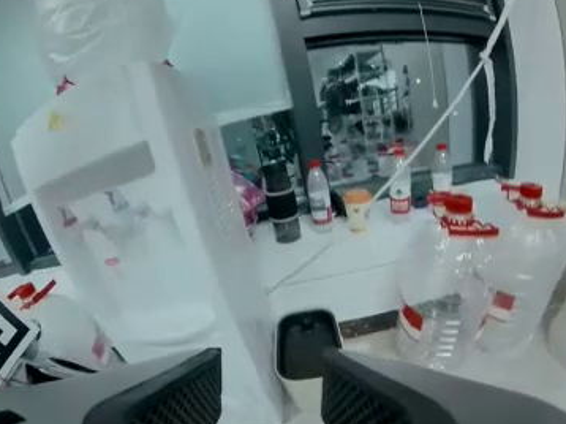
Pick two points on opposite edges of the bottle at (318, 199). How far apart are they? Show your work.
Physical span ≈ 21.7 cm
Opposite edges: (314, 160), (323, 231)
Span in the image = √((323 − 314)² + (231 − 160)²) = 72 px
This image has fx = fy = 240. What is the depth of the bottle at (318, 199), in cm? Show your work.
Depth = focal length × physical span ÷ span in the image = 240 × 21.7 ÷ 72 = 72.3 cm
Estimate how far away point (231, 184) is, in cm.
53.6
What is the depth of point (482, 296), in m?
0.468
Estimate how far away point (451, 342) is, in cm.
52.5
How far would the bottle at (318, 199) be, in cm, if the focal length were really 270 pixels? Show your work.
Depth = focal length × physical span ÷ span in the image = 270 × 21.7 ÷ 72 = 81.4 cm
